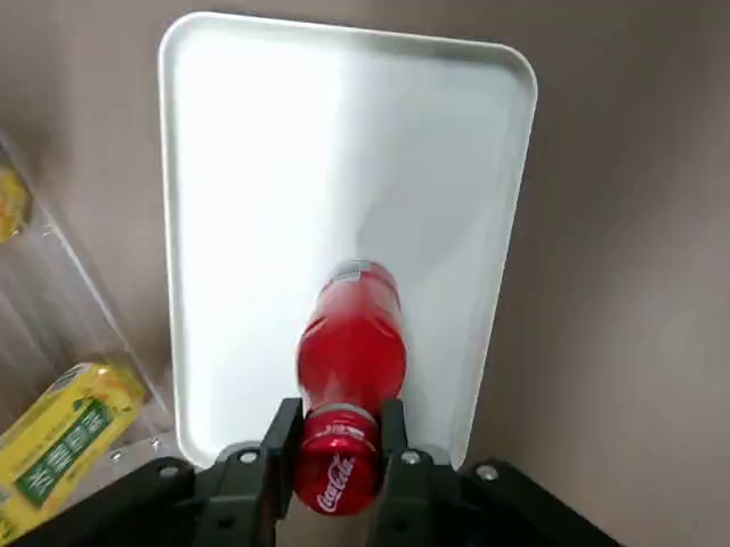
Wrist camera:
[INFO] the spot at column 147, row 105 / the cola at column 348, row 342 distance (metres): 0.26
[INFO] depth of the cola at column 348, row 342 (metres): 0.18
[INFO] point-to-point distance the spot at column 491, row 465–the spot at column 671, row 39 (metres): 0.36
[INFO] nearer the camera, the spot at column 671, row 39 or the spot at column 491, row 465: spot at column 491, row 465
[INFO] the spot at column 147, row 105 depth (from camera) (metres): 0.32
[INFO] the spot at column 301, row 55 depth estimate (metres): 0.31
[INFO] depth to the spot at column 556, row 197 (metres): 0.35
